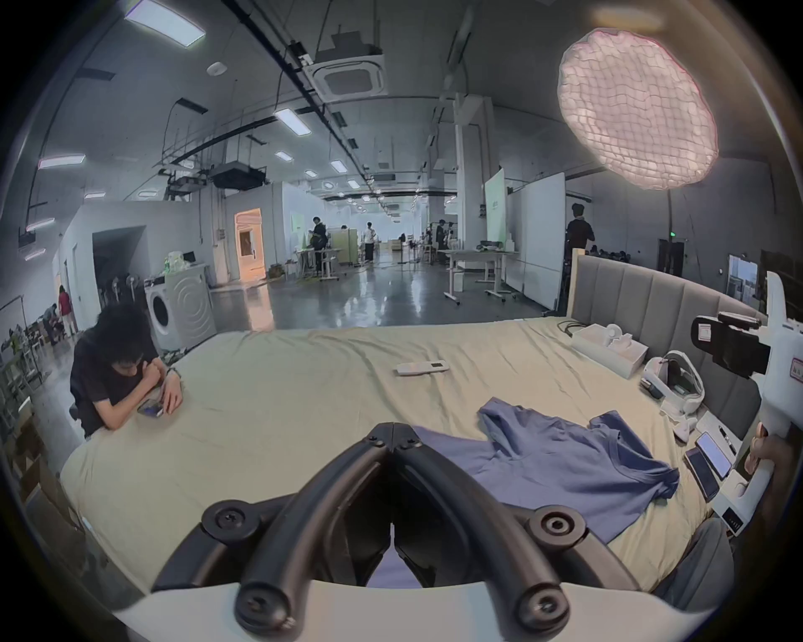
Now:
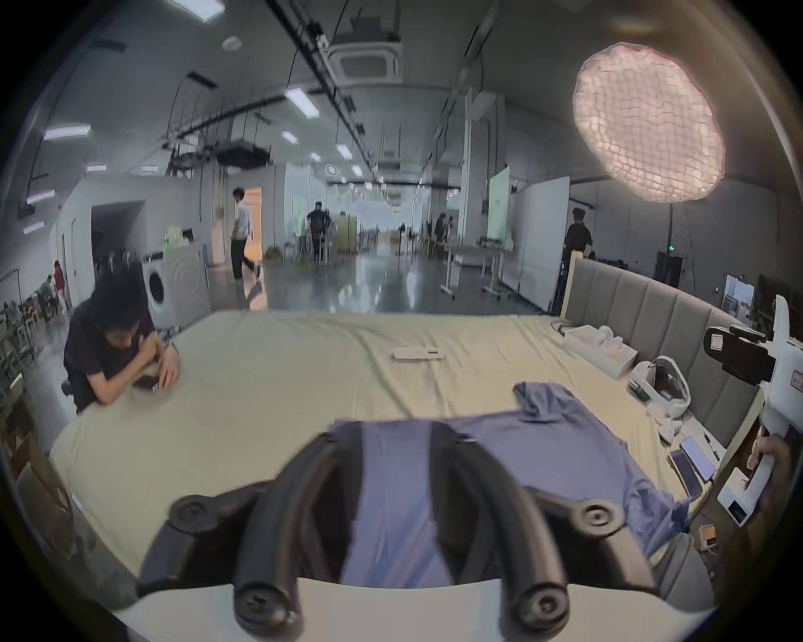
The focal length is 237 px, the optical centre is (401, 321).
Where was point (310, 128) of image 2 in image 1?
[303, 146]
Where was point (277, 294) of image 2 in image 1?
[282, 311]
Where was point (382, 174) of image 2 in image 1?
[378, 186]
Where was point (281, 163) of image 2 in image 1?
[278, 182]
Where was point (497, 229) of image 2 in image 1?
[497, 232]
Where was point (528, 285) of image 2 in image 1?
[532, 285]
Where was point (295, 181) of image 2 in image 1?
[293, 198]
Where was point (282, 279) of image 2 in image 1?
[286, 296]
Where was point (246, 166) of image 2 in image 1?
[243, 187]
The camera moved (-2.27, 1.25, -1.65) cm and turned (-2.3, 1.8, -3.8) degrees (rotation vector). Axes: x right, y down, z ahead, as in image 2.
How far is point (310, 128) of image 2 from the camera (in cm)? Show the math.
In image 1: (303, 146)
Lens distortion: too large to triangulate
Depth ~ 496.7 cm
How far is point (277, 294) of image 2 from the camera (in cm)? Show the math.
In image 1: (282, 311)
Lens distortion: too large to triangulate
Depth ~ 325.9 cm
